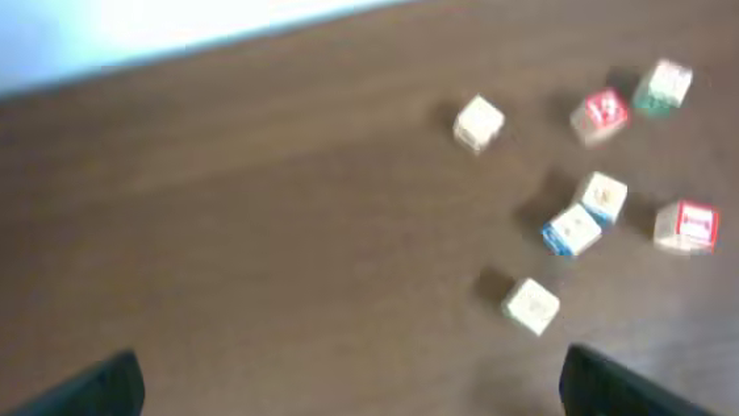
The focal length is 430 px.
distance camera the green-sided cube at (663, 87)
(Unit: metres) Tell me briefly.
0.387 meters.
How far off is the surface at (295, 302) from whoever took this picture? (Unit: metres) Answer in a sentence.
Its depth is about 0.381 meters.
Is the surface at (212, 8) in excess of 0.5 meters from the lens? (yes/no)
No.
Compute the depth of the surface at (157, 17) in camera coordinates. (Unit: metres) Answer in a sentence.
It's roughly 0.417 meters from the lens.
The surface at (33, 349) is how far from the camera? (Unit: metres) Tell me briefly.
About 0.380 meters from the camera.
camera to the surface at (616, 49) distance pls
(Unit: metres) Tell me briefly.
Roughly 0.434 meters from the viewpoint.
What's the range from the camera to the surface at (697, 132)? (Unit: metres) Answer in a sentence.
It's about 0.406 meters away.
